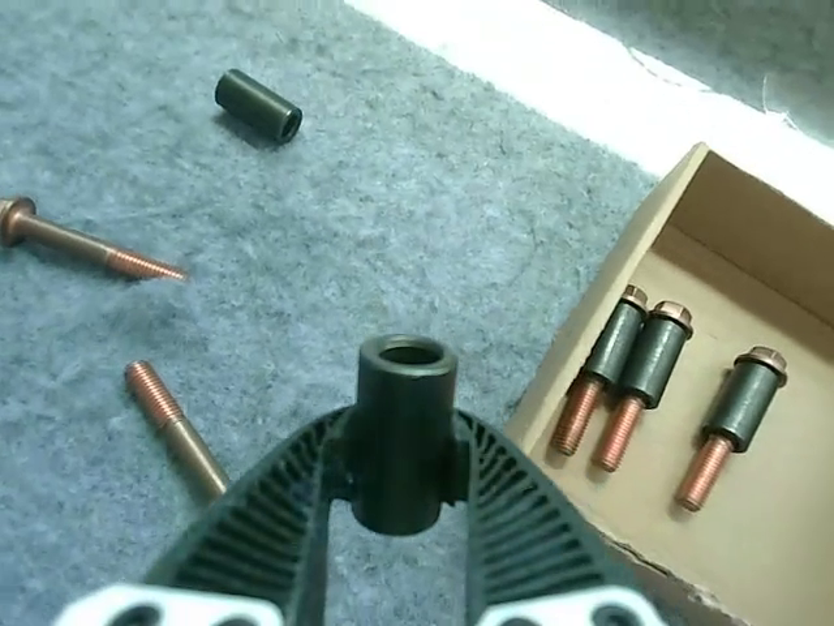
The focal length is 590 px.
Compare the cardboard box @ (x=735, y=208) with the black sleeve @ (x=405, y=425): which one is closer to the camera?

The black sleeve

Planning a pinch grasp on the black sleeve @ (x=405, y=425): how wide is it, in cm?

About 2.1 centimetres

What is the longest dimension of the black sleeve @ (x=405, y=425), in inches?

About 1.5 inches

